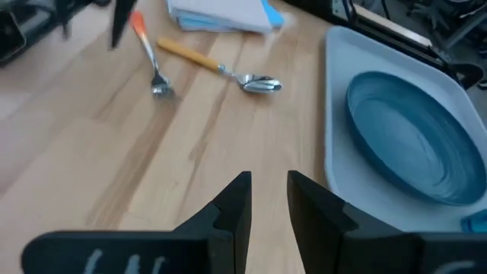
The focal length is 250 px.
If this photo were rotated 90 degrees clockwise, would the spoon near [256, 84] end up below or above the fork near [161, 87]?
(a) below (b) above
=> (a)
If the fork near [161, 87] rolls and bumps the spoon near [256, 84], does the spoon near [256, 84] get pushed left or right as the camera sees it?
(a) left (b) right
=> (b)
